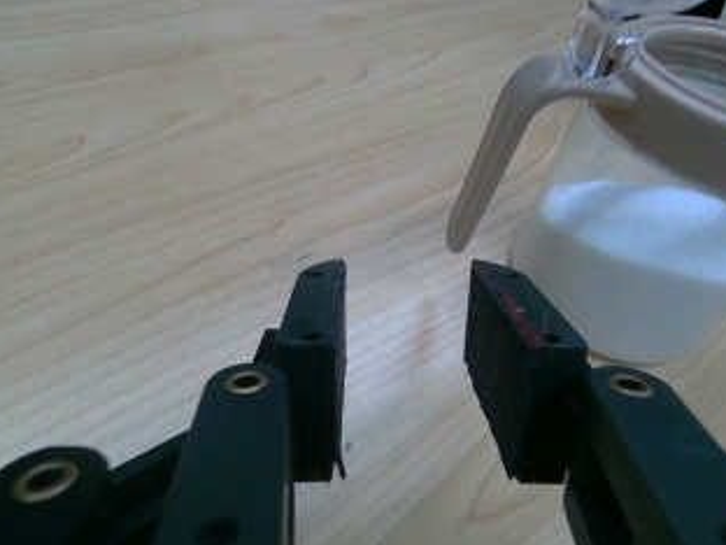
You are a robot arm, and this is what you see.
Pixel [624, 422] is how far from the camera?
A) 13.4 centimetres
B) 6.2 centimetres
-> B
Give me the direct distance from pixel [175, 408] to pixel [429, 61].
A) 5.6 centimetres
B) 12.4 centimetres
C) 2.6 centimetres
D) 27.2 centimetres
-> D
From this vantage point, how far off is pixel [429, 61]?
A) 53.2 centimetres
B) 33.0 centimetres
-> B
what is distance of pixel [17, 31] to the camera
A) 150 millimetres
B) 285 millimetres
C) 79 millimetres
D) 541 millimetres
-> B
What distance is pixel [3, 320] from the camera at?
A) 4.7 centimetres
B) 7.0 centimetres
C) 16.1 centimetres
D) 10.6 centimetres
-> C
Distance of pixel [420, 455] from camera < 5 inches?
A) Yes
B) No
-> B
